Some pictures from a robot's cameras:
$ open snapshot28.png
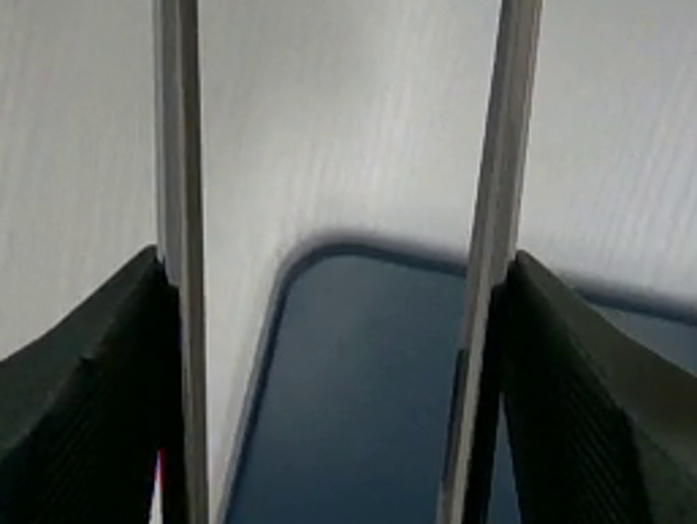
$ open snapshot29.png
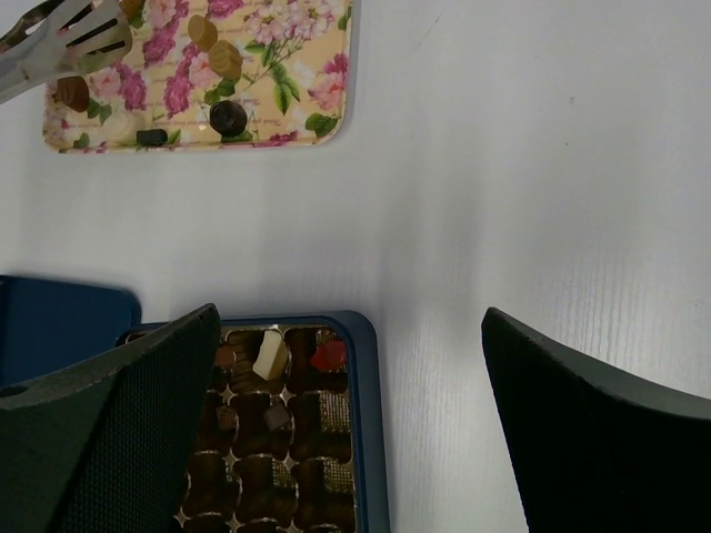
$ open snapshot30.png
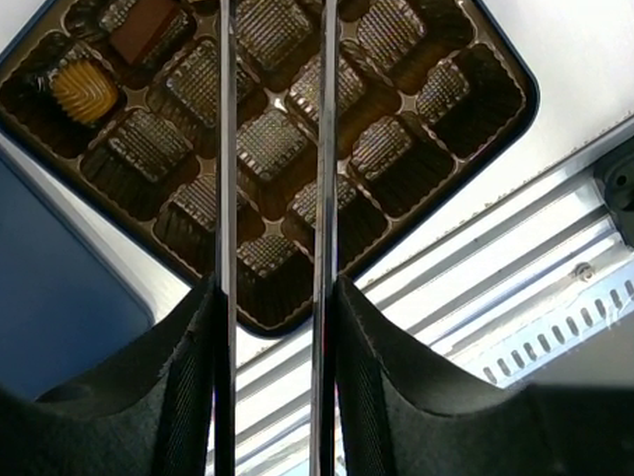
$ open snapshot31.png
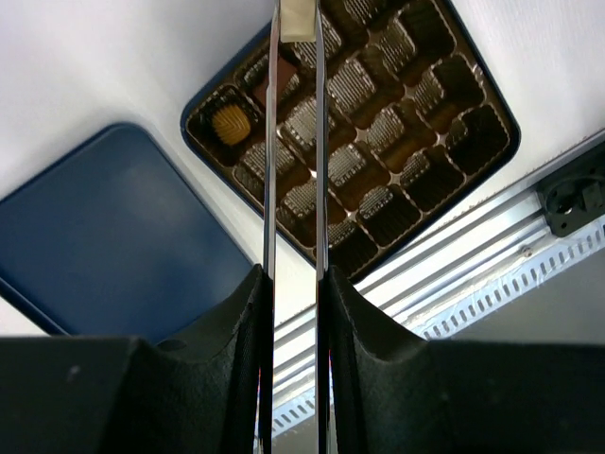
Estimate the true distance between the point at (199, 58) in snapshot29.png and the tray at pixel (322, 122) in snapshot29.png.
0.128 meters
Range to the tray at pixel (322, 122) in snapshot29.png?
0.328 meters
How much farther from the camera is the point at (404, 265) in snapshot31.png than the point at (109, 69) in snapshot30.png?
0.116 meters
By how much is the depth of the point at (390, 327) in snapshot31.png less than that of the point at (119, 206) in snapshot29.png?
0.302 meters
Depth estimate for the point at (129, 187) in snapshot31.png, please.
0.296 meters
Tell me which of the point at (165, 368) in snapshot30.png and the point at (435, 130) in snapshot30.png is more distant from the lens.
the point at (435, 130) in snapshot30.png
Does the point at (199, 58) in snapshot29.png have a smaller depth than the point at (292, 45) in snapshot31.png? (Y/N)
N
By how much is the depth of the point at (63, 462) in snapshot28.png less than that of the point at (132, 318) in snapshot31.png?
0.259 meters
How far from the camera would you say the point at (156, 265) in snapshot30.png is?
0.316 meters
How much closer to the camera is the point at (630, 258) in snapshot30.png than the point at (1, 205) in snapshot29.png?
0.060 meters
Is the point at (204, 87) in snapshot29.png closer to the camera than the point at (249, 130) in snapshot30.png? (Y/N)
N
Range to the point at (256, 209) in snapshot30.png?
0.296 meters
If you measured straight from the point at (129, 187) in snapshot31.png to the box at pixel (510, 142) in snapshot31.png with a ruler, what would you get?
0.297 meters
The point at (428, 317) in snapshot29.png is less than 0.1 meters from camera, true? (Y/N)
N
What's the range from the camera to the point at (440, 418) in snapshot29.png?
0.299 meters
